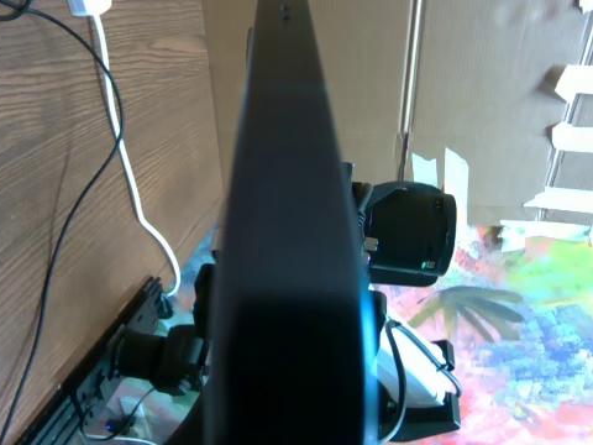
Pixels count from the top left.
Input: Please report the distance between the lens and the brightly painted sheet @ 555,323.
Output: Roughly 107.9 centimetres from the viewpoint.
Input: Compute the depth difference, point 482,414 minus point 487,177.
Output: 32.9 centimetres more distance.
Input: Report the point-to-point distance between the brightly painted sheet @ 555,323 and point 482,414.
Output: I get 38.1 centimetres.
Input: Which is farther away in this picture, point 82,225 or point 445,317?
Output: Point 445,317, by depth.
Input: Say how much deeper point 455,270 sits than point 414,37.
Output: It's 22.8 centimetres deeper.
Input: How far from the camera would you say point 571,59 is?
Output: That's 80.8 centimetres.
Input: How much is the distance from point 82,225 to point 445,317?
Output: I'd say 95.3 centimetres.
